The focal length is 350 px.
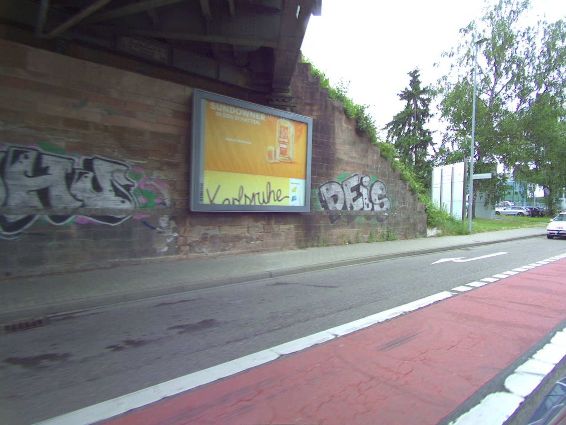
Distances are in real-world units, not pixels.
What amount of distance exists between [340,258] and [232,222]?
9.93ft

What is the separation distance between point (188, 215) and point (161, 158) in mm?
1434

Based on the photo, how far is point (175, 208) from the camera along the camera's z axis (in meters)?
8.39

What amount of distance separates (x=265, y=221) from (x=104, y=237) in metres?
4.21

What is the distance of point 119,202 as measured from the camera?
7622 mm

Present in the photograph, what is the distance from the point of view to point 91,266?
720cm

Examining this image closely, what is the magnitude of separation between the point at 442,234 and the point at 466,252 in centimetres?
445

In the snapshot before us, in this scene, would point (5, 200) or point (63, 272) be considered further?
point (63, 272)

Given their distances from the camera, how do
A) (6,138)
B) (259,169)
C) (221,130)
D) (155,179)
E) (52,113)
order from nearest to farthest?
(6,138) < (52,113) < (155,179) < (221,130) < (259,169)

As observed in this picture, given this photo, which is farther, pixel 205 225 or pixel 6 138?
pixel 205 225

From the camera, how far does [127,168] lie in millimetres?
7665

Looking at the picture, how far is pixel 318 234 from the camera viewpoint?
11447 millimetres

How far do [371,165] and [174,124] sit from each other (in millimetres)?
7810

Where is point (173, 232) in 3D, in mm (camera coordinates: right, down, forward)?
(-2567, 457, 8287)

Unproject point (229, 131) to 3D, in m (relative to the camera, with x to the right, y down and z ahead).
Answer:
(-1.36, -1.99, 8.94)

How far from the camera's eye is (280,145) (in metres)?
10.1

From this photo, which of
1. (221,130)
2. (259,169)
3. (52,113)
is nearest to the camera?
(52,113)

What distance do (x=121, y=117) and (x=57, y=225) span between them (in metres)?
2.48

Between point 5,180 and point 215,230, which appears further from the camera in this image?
point 215,230

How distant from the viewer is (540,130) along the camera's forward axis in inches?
1054

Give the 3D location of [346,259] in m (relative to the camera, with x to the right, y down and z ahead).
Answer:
(1.71, 1.20, 9.46)

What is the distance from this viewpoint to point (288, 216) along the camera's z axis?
10.6 meters

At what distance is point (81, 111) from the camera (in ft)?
23.2
